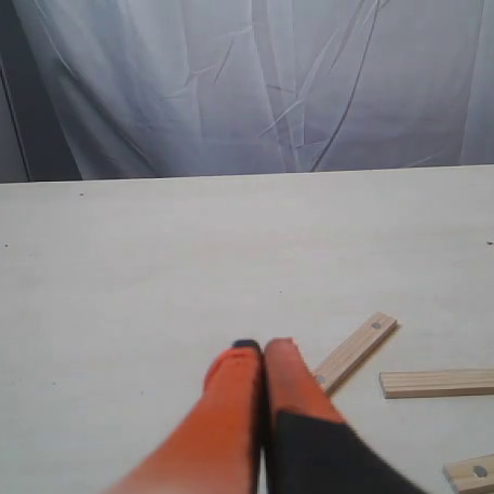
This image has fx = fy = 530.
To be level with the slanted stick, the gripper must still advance twenty-five centimetres.
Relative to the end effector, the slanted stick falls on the right.
